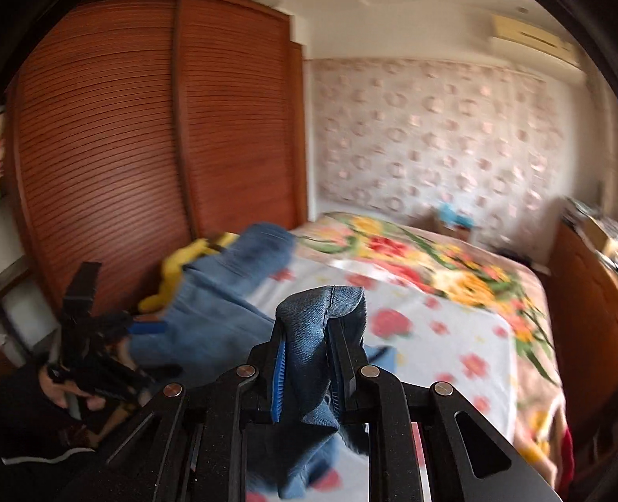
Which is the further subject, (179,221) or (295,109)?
(295,109)

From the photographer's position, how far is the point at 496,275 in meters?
1.03

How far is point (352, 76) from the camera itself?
1740mm

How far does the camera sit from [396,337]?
1.417 ft

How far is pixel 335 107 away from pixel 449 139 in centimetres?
103.9

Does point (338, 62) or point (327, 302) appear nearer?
point (327, 302)

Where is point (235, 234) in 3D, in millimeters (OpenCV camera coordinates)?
(-359, -85, 1163)

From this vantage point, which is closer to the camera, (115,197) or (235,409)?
(235,409)

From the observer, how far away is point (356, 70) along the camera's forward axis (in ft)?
5.56

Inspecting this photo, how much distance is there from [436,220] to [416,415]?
203.1cm

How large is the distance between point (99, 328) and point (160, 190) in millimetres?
730

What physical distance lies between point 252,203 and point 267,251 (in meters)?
0.67

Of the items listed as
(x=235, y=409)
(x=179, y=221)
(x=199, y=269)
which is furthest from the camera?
(x=179, y=221)

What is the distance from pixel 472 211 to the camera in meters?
1.67

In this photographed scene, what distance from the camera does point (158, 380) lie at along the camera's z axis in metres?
0.21

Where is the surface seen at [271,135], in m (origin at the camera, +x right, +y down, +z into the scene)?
(-0.198, -0.619, 1.195)

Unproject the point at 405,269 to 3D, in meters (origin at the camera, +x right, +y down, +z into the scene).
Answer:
(0.465, 0.085, 1.117)

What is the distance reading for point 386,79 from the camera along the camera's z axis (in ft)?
5.27

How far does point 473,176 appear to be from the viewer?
1563 mm

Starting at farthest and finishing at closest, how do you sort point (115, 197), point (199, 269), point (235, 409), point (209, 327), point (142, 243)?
point (142, 243), point (115, 197), point (199, 269), point (209, 327), point (235, 409)

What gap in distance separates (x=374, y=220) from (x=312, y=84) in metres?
1.49

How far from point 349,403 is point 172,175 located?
996 millimetres

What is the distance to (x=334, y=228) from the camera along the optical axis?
4.913ft
